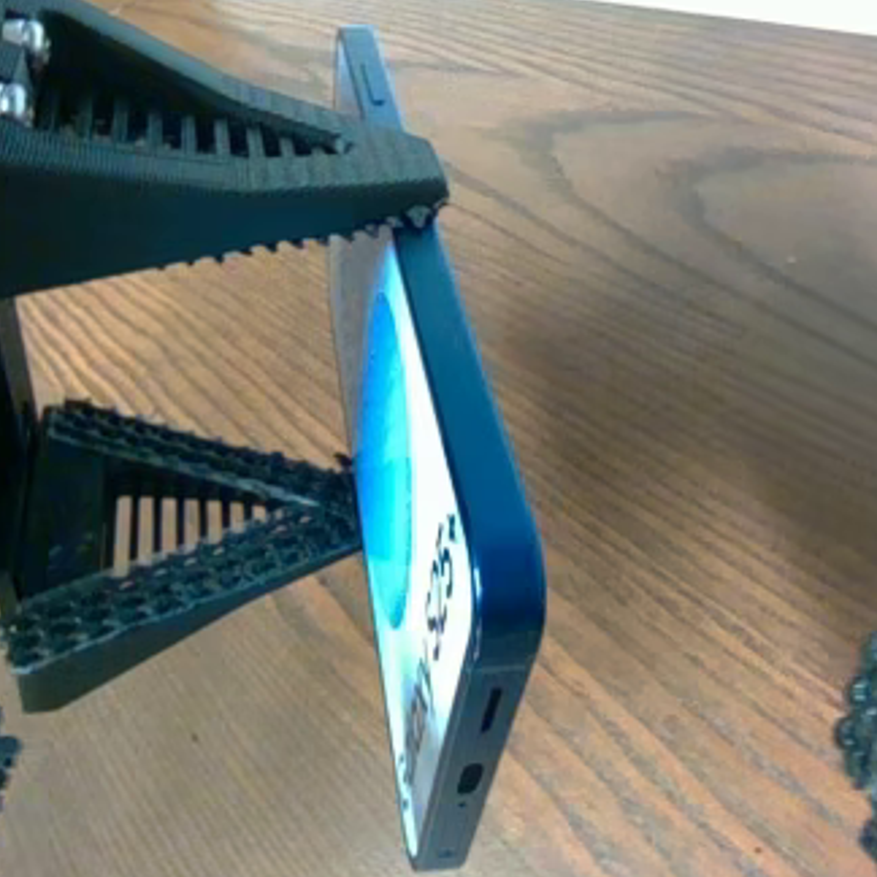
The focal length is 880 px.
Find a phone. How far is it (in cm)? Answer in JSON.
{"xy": [445, 518], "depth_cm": 9.7}
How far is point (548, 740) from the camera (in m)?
0.27
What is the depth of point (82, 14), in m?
0.12
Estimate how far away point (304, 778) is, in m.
0.30
